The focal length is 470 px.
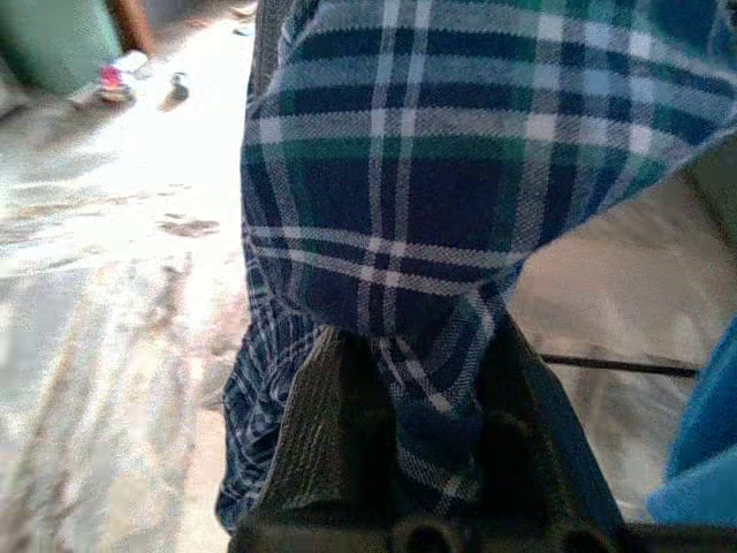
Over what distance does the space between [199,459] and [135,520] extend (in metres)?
0.126

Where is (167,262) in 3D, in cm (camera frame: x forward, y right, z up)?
(115.4, -50.6, 1.9)

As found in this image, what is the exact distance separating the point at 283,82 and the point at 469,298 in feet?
0.125

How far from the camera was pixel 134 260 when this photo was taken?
1.163m

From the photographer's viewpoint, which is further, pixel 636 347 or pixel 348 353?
pixel 636 347

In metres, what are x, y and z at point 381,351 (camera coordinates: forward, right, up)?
(0.065, 0.001, -0.011)

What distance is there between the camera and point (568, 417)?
0.062 meters

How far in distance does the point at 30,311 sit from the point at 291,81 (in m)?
1.268

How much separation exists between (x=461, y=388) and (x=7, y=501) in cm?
102.3

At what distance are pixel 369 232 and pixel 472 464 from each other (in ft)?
0.110

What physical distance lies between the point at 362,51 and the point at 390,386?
0.147 ft

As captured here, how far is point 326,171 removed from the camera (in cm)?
6.2

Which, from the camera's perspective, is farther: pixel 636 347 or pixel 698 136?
pixel 636 347

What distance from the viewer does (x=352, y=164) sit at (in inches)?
2.40

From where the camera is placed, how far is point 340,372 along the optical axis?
66 mm

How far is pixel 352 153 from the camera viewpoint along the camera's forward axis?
0.061 meters

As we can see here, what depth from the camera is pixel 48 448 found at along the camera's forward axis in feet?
2.756

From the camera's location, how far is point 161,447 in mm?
832

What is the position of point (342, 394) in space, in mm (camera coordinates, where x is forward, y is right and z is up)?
(62, -4, -17)

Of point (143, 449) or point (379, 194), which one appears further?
point (143, 449)

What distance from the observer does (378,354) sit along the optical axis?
66 millimetres
